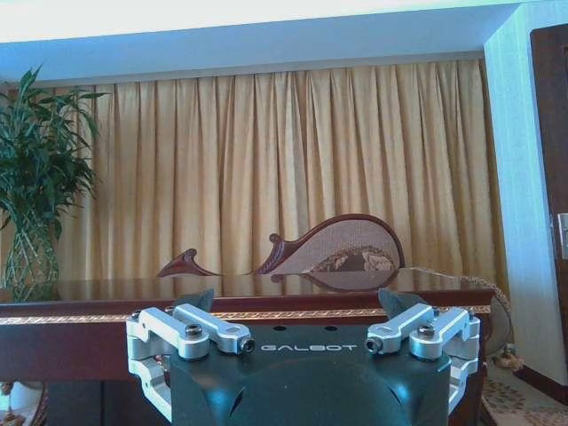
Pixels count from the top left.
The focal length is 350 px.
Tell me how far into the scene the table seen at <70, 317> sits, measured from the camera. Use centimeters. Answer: Approx. 65.8 centimeters
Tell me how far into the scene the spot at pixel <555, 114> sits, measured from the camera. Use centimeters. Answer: Approx. 183.3 centimeters
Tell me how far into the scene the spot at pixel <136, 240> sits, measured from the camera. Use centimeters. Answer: Approx. 285.8 centimeters
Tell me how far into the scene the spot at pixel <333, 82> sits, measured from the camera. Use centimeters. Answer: Approx. 292.1 centimeters
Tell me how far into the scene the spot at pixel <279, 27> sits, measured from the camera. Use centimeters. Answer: Approx. 217.4 centimeters
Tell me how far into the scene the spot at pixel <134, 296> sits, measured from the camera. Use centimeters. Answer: Approx. 68.9 centimeters
